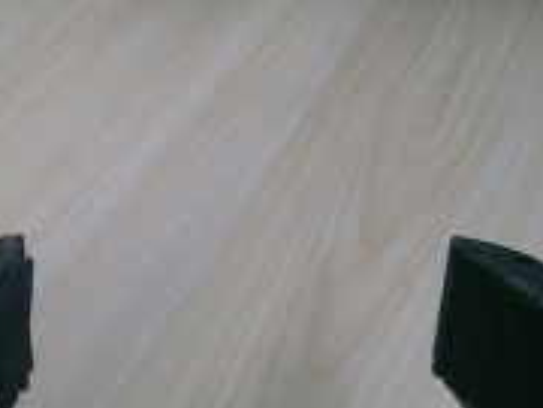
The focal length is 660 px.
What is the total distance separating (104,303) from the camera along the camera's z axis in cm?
16.2

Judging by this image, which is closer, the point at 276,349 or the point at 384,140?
the point at 276,349

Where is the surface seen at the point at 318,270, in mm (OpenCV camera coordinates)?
(12, 18, 179)

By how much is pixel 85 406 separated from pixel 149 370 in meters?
0.017

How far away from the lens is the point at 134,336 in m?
0.157

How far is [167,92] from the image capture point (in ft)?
0.703

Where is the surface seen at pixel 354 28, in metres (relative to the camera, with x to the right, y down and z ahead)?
(0.029, -0.064, 0.251)

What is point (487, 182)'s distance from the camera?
0.689ft

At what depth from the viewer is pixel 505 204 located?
206 millimetres

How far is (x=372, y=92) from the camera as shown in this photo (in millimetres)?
230

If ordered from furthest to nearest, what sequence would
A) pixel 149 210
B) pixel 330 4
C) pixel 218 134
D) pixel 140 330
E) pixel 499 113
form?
pixel 330 4 > pixel 499 113 > pixel 218 134 > pixel 149 210 > pixel 140 330

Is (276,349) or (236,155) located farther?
(236,155)

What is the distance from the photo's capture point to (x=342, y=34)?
248 millimetres

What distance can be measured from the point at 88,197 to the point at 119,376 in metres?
0.055

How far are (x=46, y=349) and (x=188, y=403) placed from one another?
1.45 inches

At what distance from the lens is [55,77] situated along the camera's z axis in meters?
0.211

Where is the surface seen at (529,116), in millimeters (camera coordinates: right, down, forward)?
(84, -29, 233)

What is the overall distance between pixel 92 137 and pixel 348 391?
0.105 metres

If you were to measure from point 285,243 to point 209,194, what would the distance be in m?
0.026

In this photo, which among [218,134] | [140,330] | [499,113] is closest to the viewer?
[140,330]

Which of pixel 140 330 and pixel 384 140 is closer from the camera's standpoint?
pixel 140 330

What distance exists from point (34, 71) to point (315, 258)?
0.112 m

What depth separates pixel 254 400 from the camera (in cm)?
15.2
